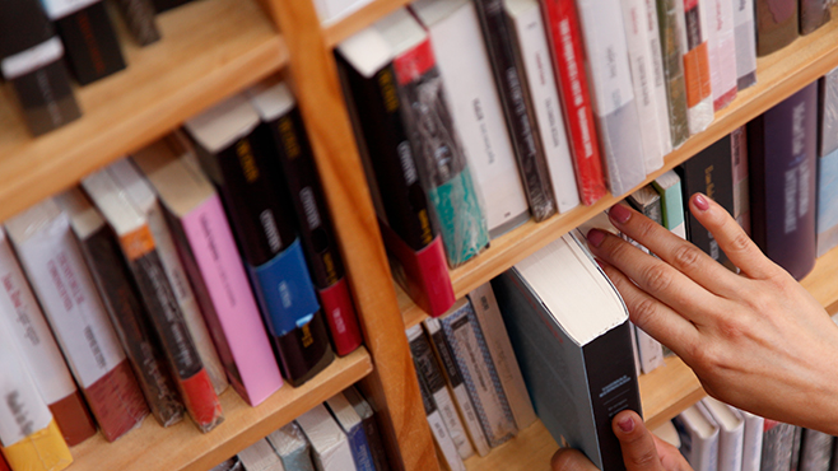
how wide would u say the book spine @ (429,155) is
Best guess: 3.5 centimeters.
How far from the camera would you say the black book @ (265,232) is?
It's about 118.1 centimeters away.
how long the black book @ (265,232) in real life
20.2 centimeters end to end.
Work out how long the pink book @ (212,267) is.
Around 19.7 centimeters long.
